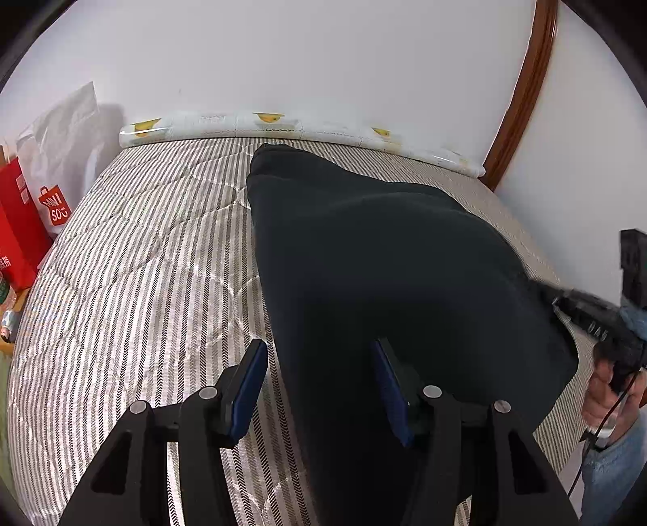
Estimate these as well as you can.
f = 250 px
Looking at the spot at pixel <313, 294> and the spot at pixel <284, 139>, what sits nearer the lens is the spot at pixel <313, 294>.
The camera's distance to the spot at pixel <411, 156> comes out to 0.492m.
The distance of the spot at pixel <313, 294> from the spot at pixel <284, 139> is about 0.386m.
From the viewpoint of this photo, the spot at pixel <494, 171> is 0.580m away.
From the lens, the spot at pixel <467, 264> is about 0.165m away.
